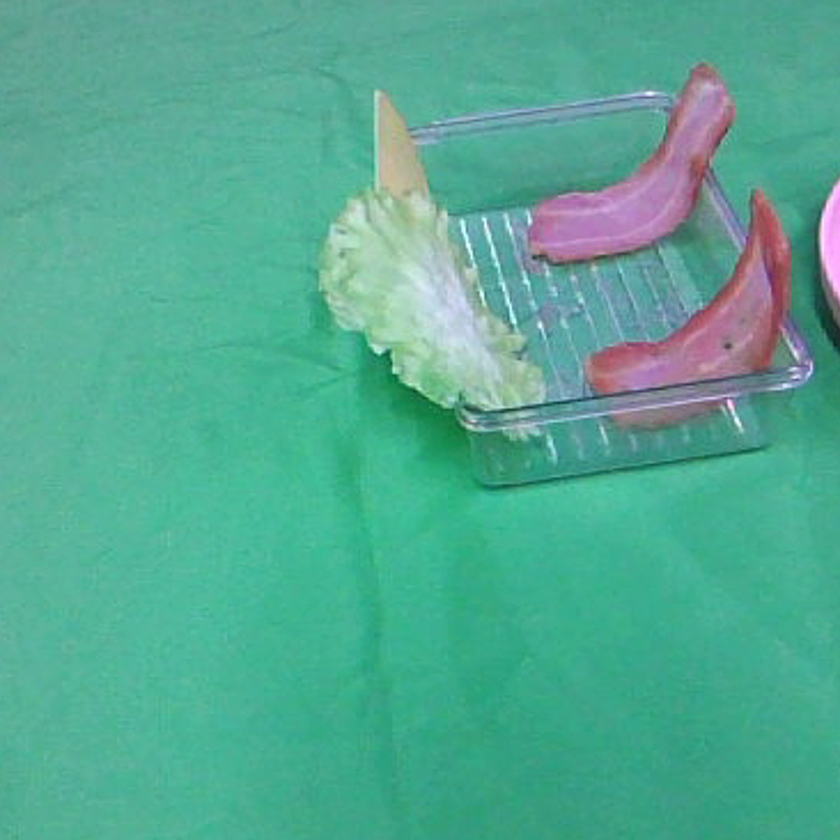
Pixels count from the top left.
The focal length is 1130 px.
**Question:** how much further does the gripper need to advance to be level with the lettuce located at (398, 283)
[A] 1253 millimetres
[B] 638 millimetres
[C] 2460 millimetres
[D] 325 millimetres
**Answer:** D

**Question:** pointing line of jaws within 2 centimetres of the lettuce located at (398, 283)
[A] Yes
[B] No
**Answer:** B

